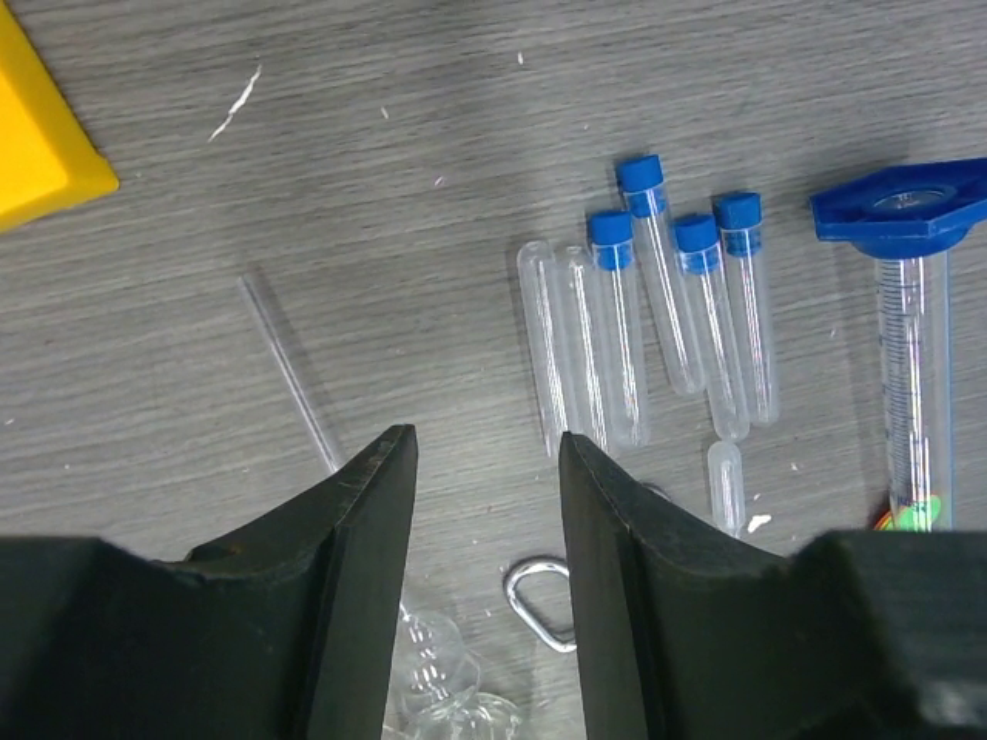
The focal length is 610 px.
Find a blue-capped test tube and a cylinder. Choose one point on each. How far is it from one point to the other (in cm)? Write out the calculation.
Blue-capped test tube: pixel (697, 239), depth ≈ 19.2 cm
Cylinder: pixel (642, 181), depth ≈ 18.5 cm
Difference in the image plane ≈ 2.5 cm
Depth difference = 19.2 - 18.5 = 0.7 cm
Straight-line distance = √(difference in the image plane² + depth difference²) = √(2.5² + 0.7²) = 2.6 cm
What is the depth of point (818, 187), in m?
0.202
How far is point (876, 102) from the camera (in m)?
0.194
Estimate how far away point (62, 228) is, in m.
0.178
